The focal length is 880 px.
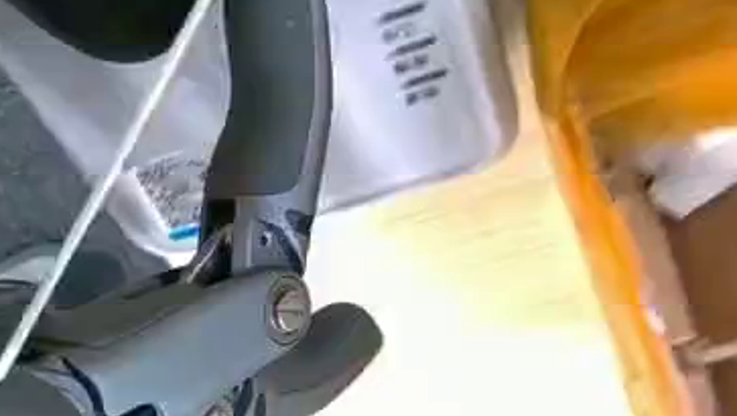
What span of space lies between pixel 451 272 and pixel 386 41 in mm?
117

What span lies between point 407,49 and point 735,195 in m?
0.06

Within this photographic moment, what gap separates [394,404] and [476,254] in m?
0.08

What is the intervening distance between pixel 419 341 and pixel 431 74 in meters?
0.14

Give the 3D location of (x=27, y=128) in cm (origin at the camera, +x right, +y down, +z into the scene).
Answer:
(-48.2, -10.9, 118.1)

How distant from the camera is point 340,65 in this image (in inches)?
6.30

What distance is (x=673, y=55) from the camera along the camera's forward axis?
142 mm

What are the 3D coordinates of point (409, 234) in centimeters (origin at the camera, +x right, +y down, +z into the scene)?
(1.0, 0.7, 24.8)

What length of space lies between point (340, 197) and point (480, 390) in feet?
0.49

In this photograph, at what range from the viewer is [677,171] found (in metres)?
0.15

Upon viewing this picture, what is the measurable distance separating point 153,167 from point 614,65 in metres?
0.09

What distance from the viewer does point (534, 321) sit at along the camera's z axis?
28.7 centimetres

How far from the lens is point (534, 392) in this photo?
0.32 meters

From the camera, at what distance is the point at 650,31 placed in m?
0.15

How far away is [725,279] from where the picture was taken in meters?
0.15

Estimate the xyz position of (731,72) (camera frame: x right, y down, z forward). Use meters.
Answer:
(0.051, -0.020, 0.138)

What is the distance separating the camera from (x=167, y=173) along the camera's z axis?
17.4 cm

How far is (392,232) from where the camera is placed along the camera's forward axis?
24.6 cm
